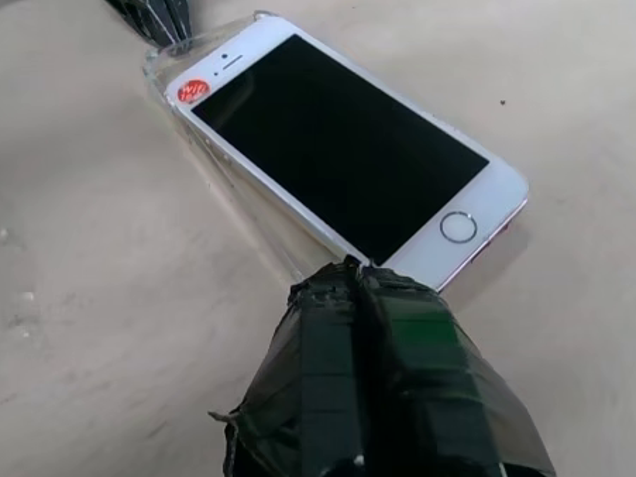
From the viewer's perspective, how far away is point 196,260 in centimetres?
16.8

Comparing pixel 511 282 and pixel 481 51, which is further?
pixel 481 51

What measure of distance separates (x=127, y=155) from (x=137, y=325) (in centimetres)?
6.2

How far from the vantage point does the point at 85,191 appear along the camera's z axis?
0.176 meters

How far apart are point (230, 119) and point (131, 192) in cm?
4.1

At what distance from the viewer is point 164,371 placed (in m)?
0.149

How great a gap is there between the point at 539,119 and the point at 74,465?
0.186m

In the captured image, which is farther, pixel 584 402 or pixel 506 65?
pixel 506 65

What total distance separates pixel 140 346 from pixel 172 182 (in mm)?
57

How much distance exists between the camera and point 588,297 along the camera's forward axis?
0.168 metres

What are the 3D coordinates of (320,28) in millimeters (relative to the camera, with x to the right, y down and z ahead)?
(1, -83, 222)

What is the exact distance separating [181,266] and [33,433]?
0.060 m

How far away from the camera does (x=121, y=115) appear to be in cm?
19.4

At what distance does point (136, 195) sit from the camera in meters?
0.178

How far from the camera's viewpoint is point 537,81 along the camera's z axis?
0.215 meters

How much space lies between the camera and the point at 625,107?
8.32 inches

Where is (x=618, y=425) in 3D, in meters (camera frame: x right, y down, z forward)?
(0.079, 0.049, 0.148)

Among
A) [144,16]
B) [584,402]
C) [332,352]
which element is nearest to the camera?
[332,352]

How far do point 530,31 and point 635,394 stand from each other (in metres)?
0.149

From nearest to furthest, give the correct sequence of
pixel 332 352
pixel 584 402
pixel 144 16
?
pixel 332 352 < pixel 584 402 < pixel 144 16

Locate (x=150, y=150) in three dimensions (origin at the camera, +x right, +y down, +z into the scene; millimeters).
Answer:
(-57, -30, 187)

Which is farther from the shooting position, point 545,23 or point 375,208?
point 545,23

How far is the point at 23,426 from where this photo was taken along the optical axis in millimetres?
138
